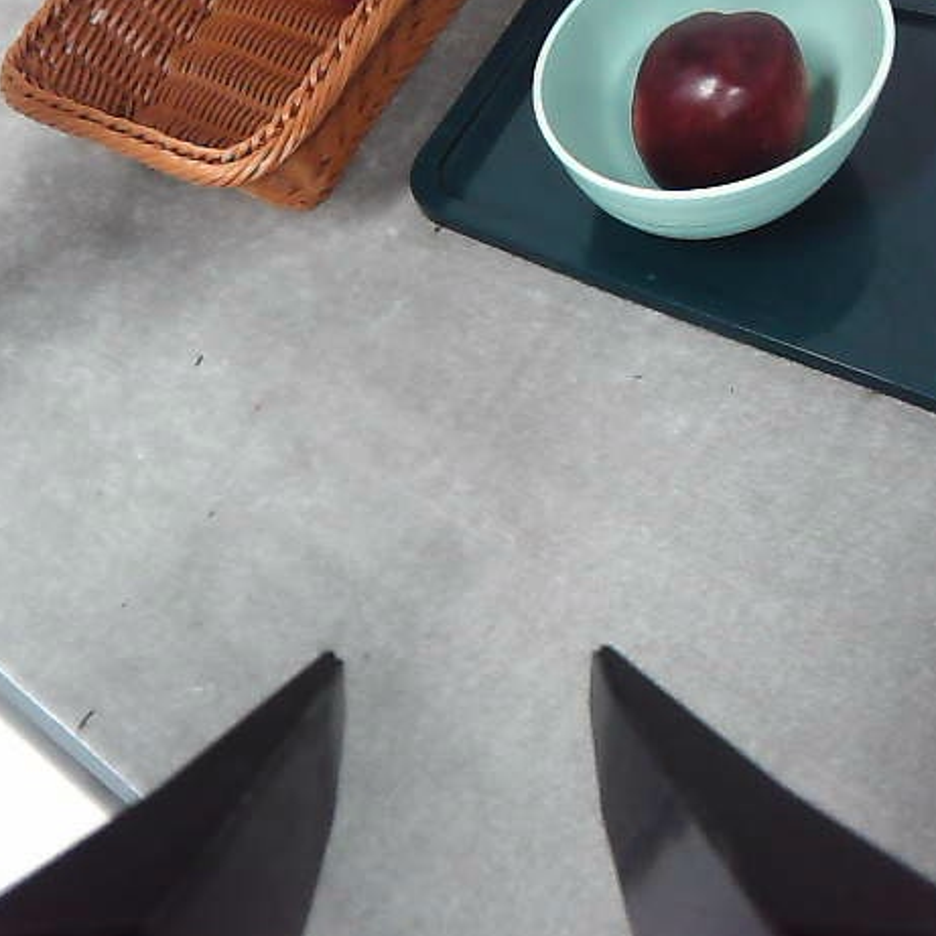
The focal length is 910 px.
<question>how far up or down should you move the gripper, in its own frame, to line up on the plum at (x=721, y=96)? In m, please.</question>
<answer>Up 0.074 meters.</answer>
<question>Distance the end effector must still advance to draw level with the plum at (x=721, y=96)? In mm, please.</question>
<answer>234 millimeters.</answer>
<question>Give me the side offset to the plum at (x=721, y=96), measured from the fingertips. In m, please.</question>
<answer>Right 0.088 meters.</answer>
